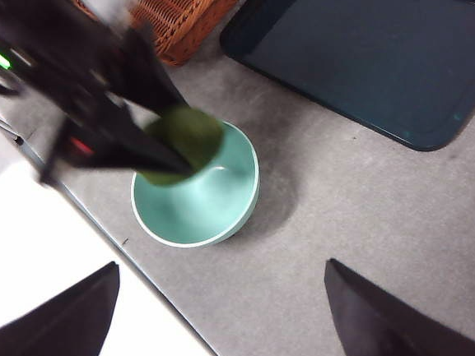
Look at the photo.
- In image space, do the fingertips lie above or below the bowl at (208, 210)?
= below
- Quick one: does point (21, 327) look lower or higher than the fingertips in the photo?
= lower
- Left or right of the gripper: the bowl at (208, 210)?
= left
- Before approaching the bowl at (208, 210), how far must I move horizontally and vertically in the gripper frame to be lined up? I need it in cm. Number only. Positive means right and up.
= [-1.4, -8.5]
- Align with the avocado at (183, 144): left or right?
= left
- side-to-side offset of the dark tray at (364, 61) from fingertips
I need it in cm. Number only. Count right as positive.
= +13.9
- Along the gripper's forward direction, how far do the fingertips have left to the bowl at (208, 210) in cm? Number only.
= 22.6
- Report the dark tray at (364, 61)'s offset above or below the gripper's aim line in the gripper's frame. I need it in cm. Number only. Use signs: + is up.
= +5.1
